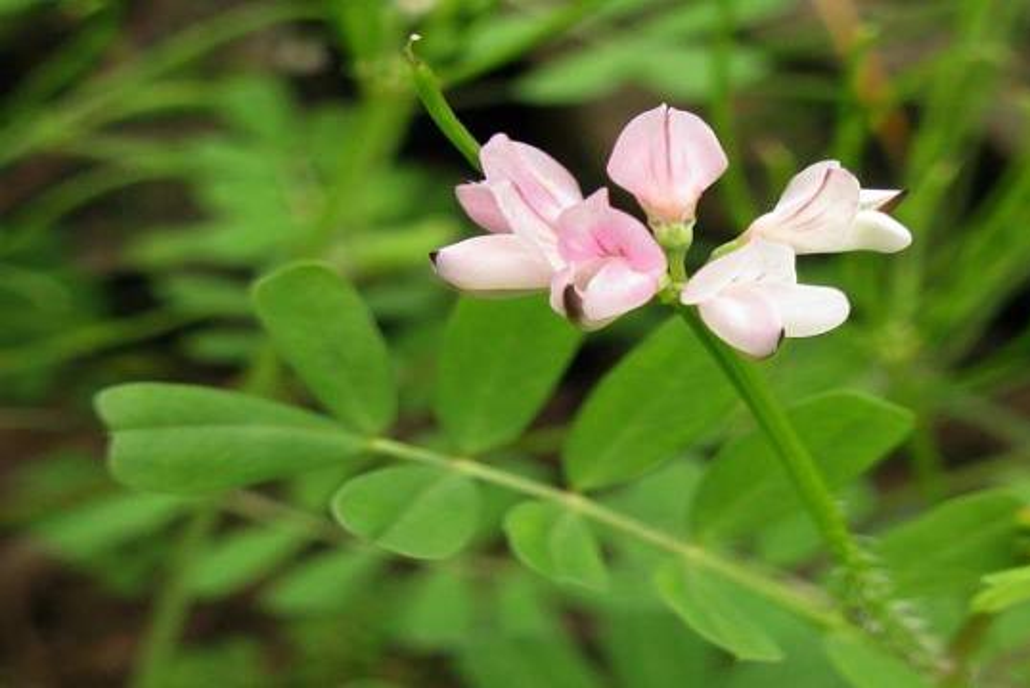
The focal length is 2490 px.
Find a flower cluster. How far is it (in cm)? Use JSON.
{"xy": [634, 259], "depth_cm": 13.6}
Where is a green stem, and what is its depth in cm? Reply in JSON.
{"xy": [626, 527], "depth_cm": 17.1}
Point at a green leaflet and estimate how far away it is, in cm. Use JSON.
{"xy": [213, 437], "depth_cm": 15.6}
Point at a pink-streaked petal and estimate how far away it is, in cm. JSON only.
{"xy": [492, 265], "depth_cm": 13.9}
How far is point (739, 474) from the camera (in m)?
0.172
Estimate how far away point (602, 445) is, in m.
0.170
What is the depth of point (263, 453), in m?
0.158
